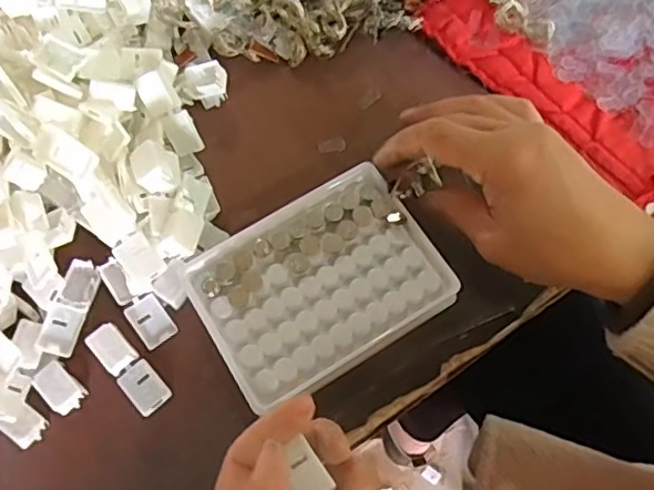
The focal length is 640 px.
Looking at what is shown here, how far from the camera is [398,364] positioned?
1.178ft

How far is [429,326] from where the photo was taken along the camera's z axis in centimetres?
36.3

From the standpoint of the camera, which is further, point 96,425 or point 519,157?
point 96,425

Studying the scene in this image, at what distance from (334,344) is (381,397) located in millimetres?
44

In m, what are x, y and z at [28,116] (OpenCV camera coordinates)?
(-0.161, -0.069, 0.344)

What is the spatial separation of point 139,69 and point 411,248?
0.20m

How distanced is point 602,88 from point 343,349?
9.75 inches

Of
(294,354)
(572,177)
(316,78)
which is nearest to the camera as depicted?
(572,177)

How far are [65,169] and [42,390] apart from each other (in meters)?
0.12

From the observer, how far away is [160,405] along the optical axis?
35.4 centimetres

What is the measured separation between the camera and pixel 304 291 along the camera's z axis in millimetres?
353

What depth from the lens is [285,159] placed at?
0.41m

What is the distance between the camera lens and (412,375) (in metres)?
0.36

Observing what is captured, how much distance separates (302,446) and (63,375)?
16.2cm

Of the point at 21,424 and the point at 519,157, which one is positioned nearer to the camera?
the point at 519,157

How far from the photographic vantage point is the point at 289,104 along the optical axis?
0.43 meters

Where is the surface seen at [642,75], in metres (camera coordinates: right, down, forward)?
(0.209, -0.112, 0.423)

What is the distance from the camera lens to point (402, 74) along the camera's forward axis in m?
0.43

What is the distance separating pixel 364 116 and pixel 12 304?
0.24 metres

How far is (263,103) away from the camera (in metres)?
0.43

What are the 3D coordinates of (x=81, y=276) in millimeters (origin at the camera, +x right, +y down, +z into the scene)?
(-145, 19, 377)

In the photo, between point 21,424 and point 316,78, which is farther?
point 316,78

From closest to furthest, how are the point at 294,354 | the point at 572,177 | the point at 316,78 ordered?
the point at 572,177, the point at 294,354, the point at 316,78
